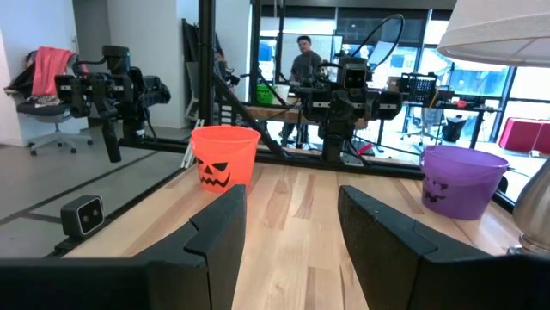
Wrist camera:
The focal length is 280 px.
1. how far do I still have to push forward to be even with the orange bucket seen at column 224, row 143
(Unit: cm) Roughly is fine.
Looks like 41 cm.
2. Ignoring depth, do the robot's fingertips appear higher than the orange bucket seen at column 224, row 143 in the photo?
No.
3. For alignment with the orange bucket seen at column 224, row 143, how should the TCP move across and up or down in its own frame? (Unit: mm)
The gripper should go 105 mm to the left and 114 mm down.
